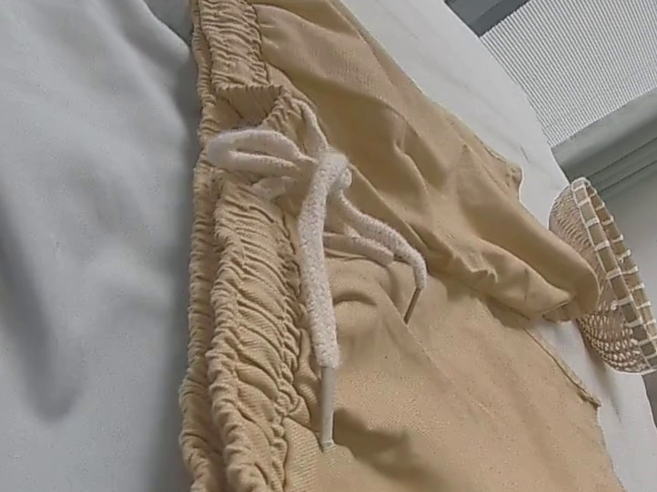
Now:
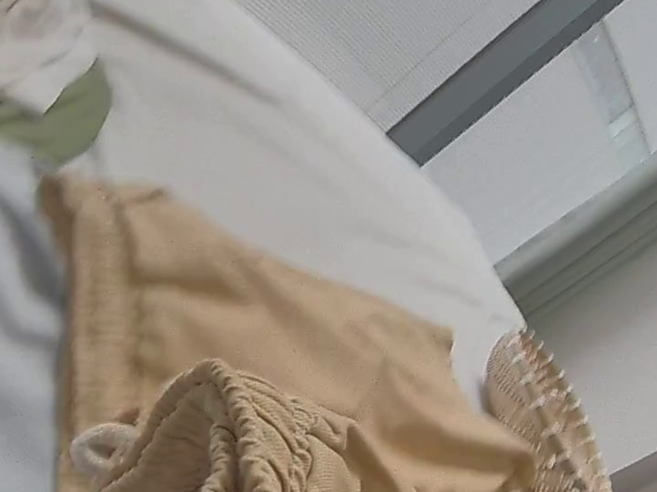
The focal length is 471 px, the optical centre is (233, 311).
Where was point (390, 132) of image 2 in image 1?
[445, 0]
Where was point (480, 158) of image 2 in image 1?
[538, 35]
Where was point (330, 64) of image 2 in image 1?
out of view
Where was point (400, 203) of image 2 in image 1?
[462, 56]
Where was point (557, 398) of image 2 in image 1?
[614, 263]
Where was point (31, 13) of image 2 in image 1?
out of view
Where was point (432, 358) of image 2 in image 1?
[504, 183]
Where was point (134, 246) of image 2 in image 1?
out of view
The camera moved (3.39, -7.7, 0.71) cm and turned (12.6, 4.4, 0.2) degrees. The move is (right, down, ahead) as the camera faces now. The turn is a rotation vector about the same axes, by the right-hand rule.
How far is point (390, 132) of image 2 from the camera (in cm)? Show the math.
Same point in image 1: (445, 0)
Lens distortion: too large to triangulate
Estimated depth ≈ 143.3 cm
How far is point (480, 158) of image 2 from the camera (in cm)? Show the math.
Same point in image 1: (538, 35)
Lens distortion: too large to triangulate
Estimated depth ≈ 140.6 cm
